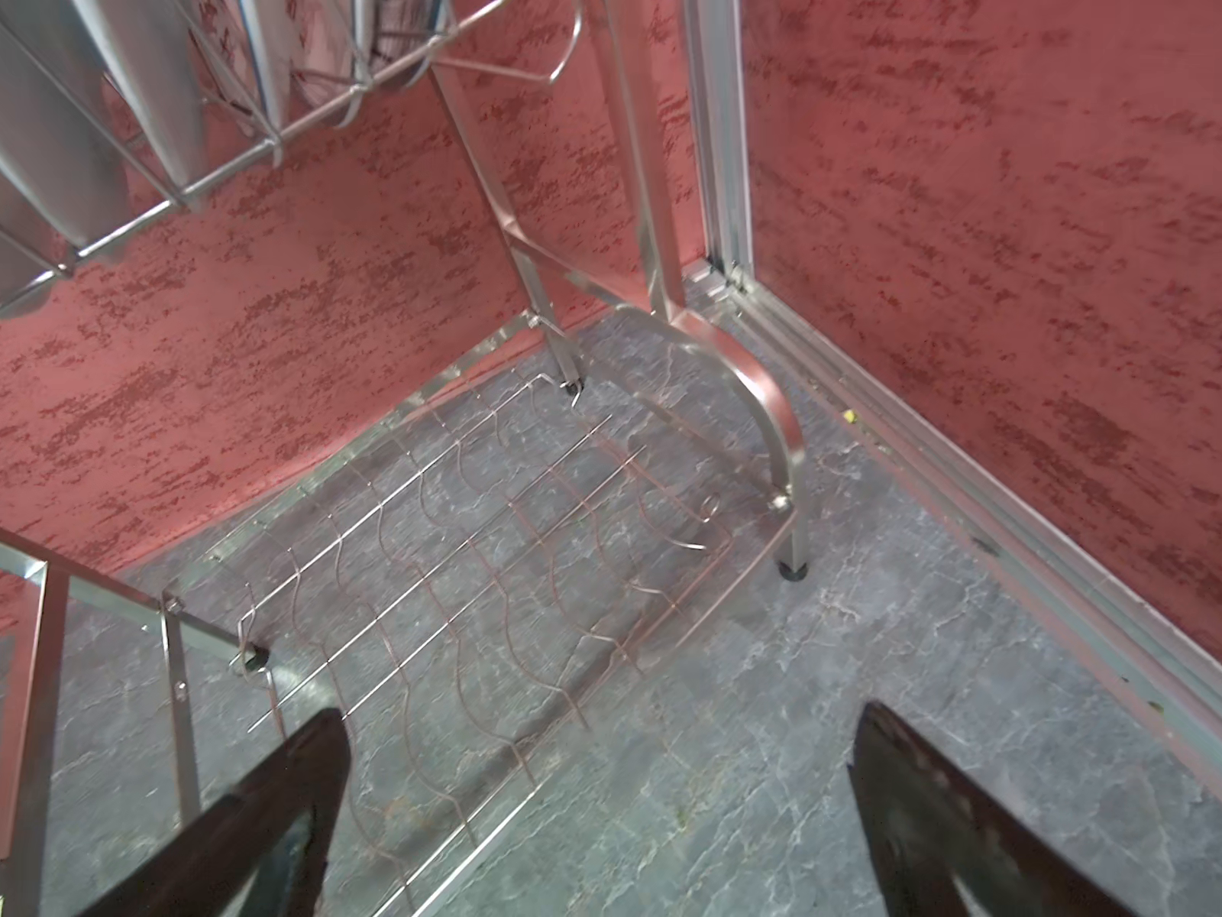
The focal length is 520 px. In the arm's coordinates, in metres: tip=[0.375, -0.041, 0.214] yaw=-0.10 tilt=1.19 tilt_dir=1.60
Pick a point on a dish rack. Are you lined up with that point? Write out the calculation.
Dish rack: pixel (461, 587)
Spot straight below the gripper: (723, 845)
Error right in the image ~ -0.158 m
Error up in the image ~ 0.145 m
Image right, in the arm's axes = (cos(yaw), sin(yaw)) = (cos(-0.10), sin(-0.10)) = (0.995, -0.100)
Image up, in the arm's axes = (-sin(yaw), cos(yaw)) = (0.100, 0.995)
Move = error right * image right + error up * image up = -0.158 * (0.995, -0.100) + 0.145 * (0.100, 0.995) = (-0.143, 0.160) m
New position = tip + move = (0.375, -0.041) + (-0.143, 0.160) = (0.232, 0.119) m
Distance to move = sqrt((-0.143)**2 + 0.160**2) = 0.215 m
Lined up (within 0.02 m)? 0.215 >= 0.02, so no
